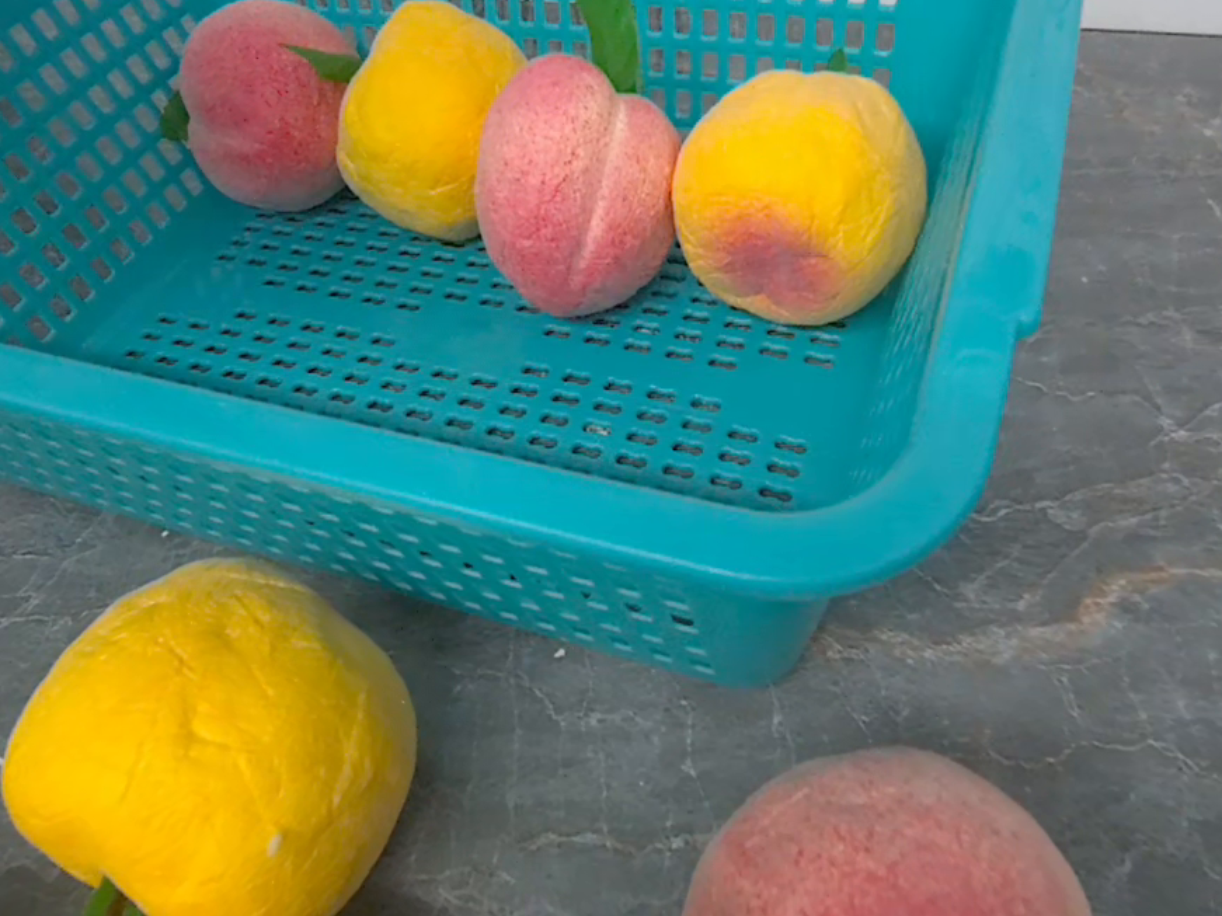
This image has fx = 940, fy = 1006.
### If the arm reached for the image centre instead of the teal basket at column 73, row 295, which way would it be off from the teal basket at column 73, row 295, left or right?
right

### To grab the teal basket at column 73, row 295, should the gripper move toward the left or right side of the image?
left

